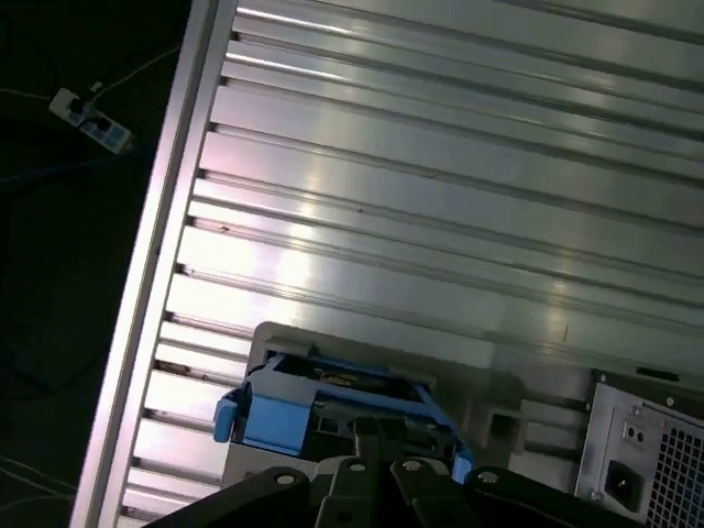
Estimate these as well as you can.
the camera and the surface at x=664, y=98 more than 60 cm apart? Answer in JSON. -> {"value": false}
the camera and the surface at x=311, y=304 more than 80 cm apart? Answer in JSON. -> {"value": false}
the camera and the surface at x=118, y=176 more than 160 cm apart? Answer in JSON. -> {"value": false}
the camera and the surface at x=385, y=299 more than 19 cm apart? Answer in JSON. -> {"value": true}
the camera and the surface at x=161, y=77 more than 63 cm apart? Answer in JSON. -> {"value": true}
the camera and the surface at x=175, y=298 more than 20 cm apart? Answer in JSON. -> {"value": true}
